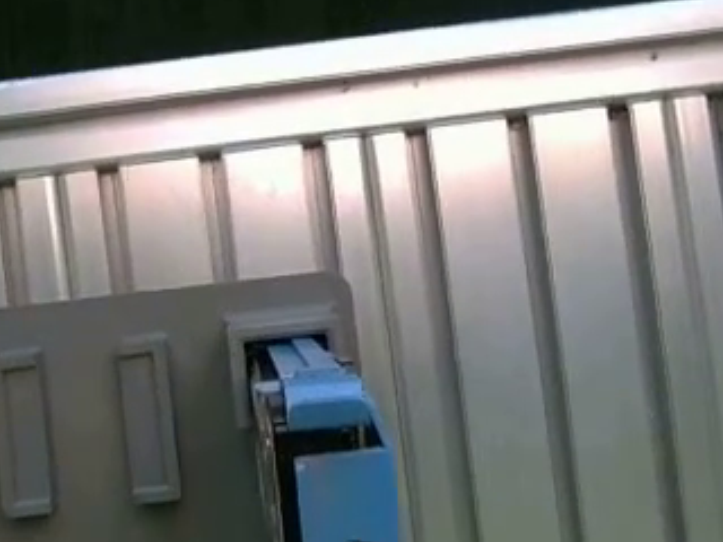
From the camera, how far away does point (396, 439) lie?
0.345m

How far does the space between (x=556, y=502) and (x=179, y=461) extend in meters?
0.145

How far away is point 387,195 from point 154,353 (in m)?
0.107

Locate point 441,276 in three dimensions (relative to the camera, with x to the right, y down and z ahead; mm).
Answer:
(30, 2, 351)

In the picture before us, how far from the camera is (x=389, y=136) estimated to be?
0.346m

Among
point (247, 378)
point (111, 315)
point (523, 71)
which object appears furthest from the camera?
point (523, 71)

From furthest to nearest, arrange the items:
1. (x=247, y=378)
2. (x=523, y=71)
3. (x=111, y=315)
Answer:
(x=523, y=71) → (x=111, y=315) → (x=247, y=378)

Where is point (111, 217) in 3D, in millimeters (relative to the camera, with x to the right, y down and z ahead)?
(-96, -20, 336)

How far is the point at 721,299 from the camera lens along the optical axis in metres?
0.364

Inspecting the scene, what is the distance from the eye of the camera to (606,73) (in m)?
0.357

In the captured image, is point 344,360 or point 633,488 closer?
point 344,360

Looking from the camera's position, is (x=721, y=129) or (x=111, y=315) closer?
(x=111, y=315)

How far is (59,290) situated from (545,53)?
0.683 feet

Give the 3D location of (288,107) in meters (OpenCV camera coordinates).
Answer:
(-0.029, -0.063, 0.341)

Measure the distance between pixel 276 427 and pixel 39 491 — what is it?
0.165m

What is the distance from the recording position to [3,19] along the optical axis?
107.9 centimetres

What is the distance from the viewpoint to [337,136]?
13.53 inches

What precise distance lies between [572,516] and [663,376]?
0.211ft

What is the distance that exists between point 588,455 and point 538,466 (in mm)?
20

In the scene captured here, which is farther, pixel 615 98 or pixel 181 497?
pixel 615 98

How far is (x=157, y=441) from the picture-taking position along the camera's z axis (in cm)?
32.2

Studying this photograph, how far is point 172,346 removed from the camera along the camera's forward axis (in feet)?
1.075

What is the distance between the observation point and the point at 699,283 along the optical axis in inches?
14.29
